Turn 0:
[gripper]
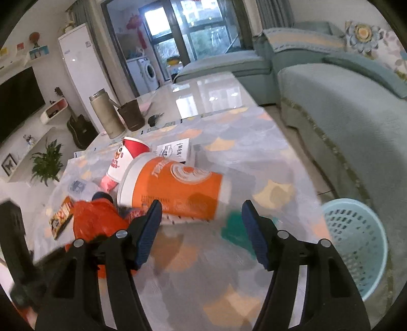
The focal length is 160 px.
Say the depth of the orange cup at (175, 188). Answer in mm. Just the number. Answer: 152
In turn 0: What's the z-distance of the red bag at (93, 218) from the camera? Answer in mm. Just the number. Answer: 140
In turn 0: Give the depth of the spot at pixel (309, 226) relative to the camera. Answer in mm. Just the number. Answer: 137
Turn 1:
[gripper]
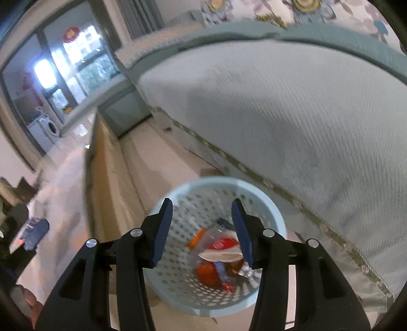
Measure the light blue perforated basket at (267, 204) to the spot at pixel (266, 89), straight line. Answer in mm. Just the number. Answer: 187
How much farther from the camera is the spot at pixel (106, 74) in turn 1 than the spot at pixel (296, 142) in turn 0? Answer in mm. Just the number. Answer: 1174
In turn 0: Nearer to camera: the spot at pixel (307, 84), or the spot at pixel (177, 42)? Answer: spot at pixel (307, 84)
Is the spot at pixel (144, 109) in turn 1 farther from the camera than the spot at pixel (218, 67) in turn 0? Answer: yes
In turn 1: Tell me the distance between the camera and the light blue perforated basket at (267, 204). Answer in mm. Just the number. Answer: 249
